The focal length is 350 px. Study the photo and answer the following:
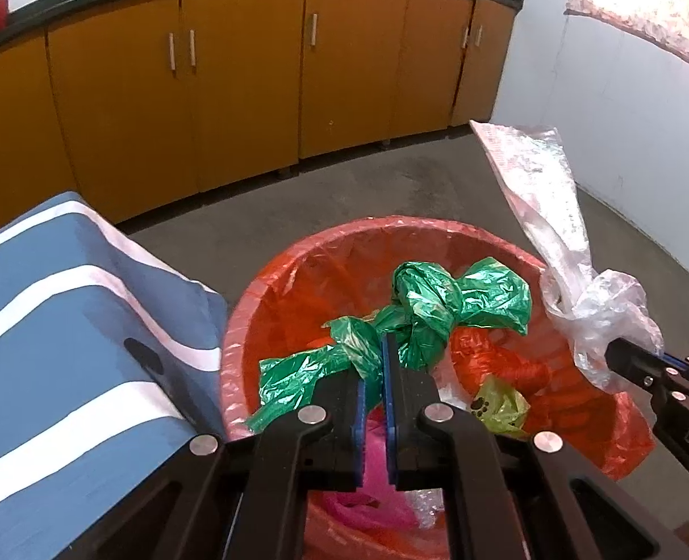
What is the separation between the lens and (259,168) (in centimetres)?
114.3

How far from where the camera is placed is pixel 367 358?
0.391 ft

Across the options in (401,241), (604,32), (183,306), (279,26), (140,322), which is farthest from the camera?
(604,32)

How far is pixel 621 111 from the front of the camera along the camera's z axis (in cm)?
104.7

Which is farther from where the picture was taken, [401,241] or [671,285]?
[671,285]

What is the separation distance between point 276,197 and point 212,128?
1.098 ft

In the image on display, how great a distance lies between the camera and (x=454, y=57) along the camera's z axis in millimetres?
1240

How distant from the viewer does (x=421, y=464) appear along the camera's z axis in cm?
6.4

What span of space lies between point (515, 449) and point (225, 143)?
1130mm

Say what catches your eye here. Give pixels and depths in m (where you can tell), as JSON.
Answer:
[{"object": "red bin", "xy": [320, 252], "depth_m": 0.274}, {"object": "green plastic bag", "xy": [434, 309], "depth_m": 0.122}, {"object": "blue striped cloth", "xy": [36, 343]}]

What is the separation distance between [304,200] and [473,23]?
1.08 meters

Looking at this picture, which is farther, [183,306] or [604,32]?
[604,32]

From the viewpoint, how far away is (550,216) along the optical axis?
166mm

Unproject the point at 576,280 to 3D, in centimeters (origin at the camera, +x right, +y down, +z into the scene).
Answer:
(12.3, 0.2, 15.8)

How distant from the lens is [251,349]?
0.21m

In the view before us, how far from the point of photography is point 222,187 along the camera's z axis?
120.1cm

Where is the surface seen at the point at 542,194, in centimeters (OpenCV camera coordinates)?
(10.9, -4.7, 16.8)

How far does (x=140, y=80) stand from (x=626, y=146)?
6.102ft
